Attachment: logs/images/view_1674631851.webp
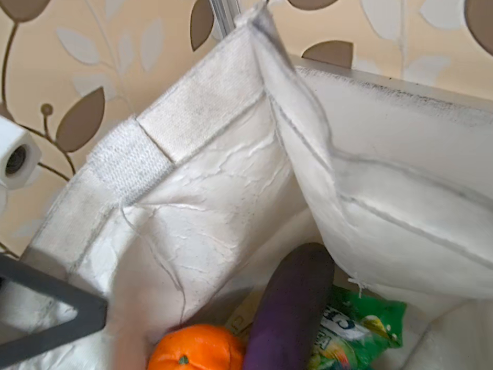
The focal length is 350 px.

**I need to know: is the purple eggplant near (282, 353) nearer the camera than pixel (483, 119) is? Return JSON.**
{"result": true}

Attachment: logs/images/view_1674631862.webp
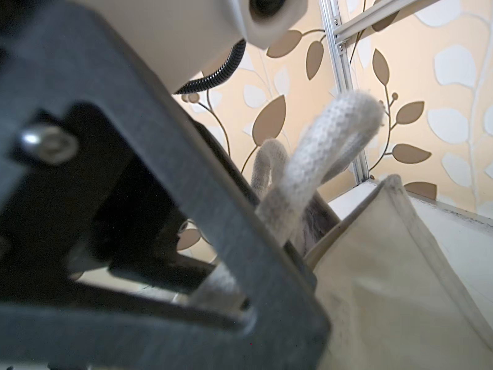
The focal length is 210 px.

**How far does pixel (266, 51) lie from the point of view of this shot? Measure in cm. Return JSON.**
{"result_cm": 54.8}

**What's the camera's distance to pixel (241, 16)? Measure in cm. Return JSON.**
{"result_cm": 7.7}

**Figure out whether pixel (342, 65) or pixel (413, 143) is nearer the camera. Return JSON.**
{"result": "pixel (413, 143)"}

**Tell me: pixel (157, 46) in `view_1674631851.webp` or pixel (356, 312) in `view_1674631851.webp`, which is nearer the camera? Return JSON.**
{"result": "pixel (356, 312) in `view_1674631851.webp`"}

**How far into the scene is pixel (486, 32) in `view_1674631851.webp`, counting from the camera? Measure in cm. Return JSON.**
{"result_cm": 44.4}

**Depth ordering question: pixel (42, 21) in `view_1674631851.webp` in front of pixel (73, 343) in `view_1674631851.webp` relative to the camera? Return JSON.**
{"result": false}

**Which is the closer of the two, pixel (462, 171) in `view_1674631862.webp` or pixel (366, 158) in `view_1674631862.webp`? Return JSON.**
{"result": "pixel (462, 171) in `view_1674631862.webp`"}

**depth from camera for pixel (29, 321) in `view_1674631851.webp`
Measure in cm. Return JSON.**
{"result_cm": 17.3}

